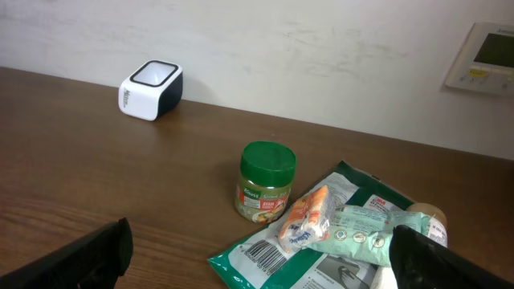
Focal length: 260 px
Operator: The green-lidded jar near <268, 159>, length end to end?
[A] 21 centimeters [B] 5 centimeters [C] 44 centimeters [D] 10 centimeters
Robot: [D]
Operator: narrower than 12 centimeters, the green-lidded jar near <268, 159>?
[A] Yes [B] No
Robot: [A]
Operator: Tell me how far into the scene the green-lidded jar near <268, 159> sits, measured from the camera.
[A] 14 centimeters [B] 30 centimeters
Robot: [B]
